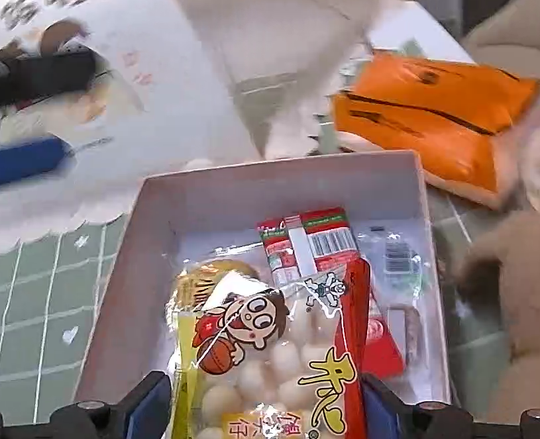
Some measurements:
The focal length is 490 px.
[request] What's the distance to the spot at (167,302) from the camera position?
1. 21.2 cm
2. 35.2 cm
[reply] 2
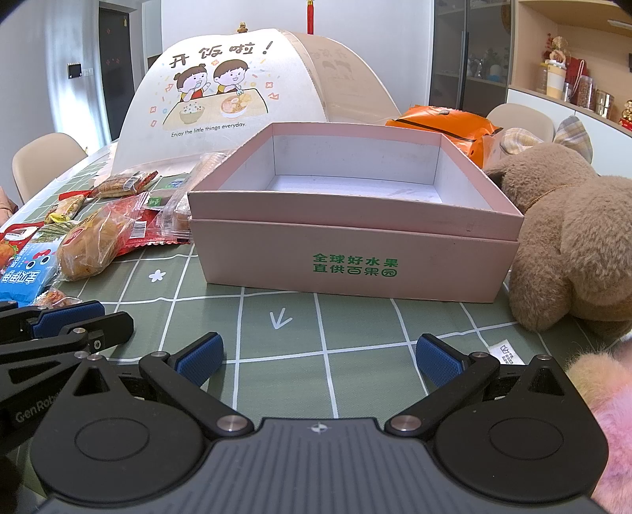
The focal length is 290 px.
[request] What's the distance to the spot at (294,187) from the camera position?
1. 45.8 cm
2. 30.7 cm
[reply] 2
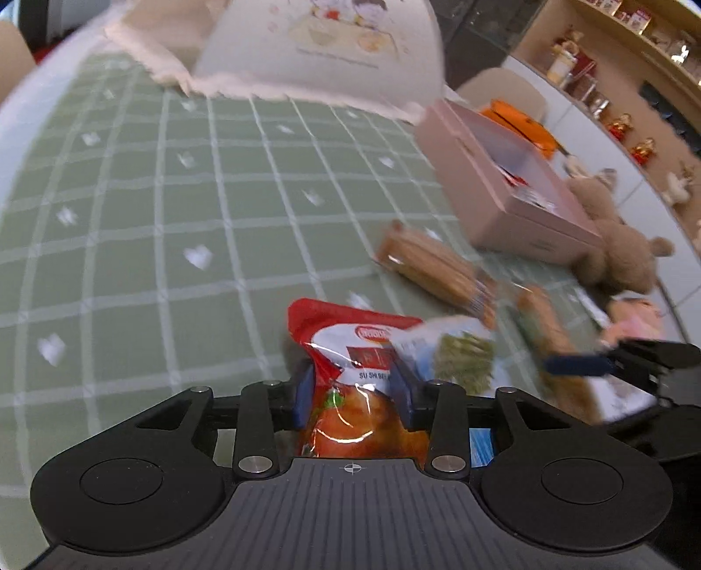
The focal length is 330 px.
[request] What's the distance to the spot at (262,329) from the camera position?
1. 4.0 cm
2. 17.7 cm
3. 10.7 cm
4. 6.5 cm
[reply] 2
